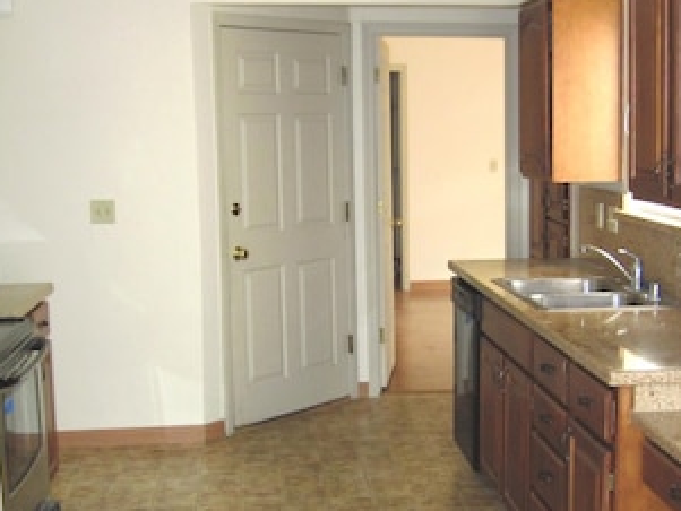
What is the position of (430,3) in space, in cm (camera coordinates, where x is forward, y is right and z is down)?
(550, 42, -117)

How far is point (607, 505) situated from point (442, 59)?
7233 mm

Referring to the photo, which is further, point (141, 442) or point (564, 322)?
point (141, 442)

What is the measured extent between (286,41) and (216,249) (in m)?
1.10

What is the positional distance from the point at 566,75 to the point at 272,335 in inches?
85.3

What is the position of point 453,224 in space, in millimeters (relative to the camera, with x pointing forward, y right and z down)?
(10196, 977, -263)

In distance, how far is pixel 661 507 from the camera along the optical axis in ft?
9.86

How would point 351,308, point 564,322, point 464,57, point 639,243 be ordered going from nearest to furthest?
point 564,322
point 639,243
point 351,308
point 464,57

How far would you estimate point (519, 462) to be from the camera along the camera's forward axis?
13.4 ft

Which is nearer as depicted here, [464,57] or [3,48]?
[3,48]

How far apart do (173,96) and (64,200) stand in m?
0.69

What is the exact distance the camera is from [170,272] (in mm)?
5580

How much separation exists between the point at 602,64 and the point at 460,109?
5549 millimetres

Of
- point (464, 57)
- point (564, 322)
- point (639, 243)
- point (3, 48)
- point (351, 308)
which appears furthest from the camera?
point (464, 57)

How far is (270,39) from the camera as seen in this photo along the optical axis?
5.78 meters

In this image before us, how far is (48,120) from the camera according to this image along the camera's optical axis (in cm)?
545

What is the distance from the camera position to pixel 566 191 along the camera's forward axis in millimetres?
5501

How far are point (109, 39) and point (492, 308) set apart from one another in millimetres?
2240

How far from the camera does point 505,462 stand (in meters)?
4.29

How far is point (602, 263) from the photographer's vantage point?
16.3 feet

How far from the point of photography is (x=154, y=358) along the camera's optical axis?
5628mm

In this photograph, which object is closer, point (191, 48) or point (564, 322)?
point (564, 322)

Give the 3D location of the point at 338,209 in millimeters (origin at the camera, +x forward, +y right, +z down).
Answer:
(6232, -10, -243)
